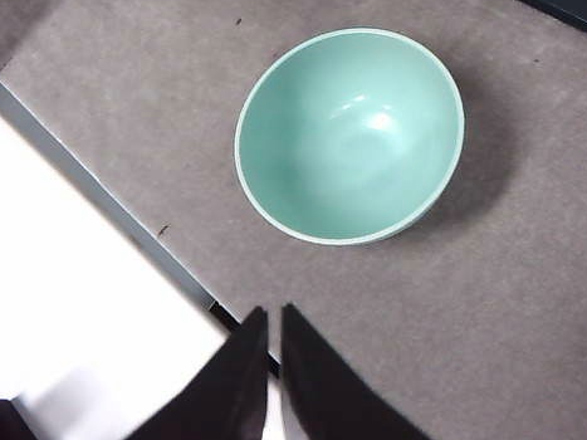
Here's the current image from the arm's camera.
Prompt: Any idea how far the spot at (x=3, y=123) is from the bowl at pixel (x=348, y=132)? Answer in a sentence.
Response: That's roughly 11.0 inches.

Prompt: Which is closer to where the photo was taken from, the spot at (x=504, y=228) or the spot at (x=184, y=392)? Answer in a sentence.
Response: The spot at (x=184, y=392) is closer.

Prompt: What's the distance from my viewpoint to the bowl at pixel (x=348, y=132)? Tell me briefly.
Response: Looks like 13.6 inches.

